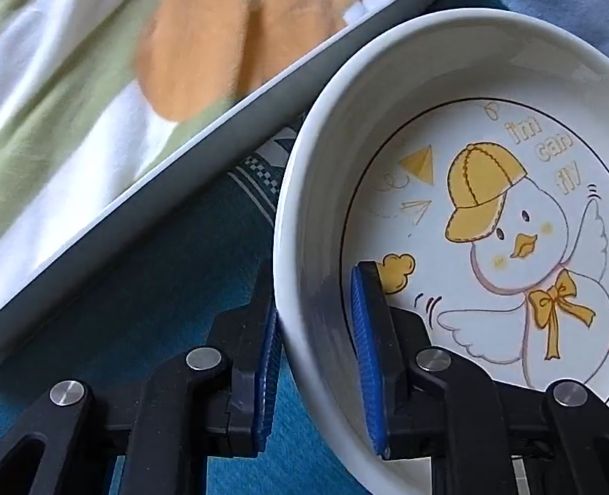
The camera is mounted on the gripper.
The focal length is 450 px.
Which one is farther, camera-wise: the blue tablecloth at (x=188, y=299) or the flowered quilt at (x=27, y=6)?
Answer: the flowered quilt
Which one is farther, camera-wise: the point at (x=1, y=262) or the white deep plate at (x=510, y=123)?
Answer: the point at (x=1, y=262)
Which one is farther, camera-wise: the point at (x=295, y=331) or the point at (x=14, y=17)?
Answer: the point at (x=14, y=17)
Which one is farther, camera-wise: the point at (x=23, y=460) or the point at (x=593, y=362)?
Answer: the point at (x=593, y=362)
